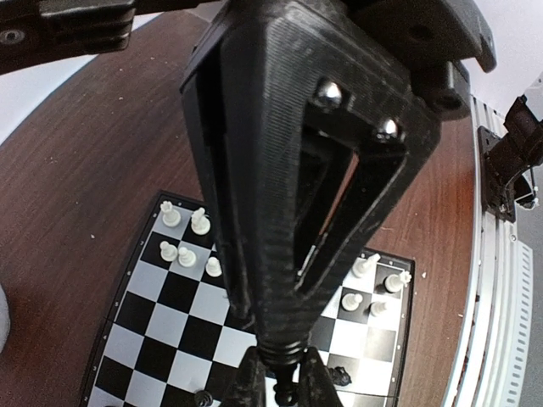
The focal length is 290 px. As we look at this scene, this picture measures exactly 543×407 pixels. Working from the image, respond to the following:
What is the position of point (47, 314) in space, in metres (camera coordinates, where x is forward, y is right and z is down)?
(0.216, -0.241, 0.106)

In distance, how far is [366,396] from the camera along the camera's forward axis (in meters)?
0.209

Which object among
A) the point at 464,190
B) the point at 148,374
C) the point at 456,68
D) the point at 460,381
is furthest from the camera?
the point at 464,190

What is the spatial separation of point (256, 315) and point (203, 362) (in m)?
0.179

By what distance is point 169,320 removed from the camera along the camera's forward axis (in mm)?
223

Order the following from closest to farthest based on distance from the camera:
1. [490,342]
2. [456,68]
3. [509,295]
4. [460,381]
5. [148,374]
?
[456,68], [148,374], [460,381], [490,342], [509,295]

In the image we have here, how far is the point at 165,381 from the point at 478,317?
1.116 feet

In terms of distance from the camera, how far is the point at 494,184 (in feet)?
1.185

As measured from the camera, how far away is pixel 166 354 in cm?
20.9

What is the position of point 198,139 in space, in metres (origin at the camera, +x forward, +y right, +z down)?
(0.083, -0.025, -0.022)

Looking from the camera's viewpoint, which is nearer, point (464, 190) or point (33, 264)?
point (33, 264)

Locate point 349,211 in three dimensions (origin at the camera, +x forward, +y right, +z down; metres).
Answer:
(0.079, 0.019, 0.000)

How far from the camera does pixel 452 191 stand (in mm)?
354

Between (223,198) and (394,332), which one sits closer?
(223,198)

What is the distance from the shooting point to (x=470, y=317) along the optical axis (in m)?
0.269

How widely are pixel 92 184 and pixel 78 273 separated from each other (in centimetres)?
11.0

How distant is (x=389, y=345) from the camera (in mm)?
233

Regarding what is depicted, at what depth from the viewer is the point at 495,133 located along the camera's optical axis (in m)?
0.431

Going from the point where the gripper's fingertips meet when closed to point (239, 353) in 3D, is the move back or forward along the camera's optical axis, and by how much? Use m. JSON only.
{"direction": "forward", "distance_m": 0.125}

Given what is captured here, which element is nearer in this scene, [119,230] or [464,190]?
[119,230]

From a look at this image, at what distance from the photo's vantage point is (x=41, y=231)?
0.255 meters

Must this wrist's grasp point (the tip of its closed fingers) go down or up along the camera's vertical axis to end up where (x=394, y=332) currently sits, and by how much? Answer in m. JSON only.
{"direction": "down", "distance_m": 0.062}

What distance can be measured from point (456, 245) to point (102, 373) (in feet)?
1.343

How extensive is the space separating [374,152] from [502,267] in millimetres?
369

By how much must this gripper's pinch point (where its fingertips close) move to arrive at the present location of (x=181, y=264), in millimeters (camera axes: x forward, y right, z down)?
(151, -89, -6)

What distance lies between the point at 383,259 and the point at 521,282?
240 mm

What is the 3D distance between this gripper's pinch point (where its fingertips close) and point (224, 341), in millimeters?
147
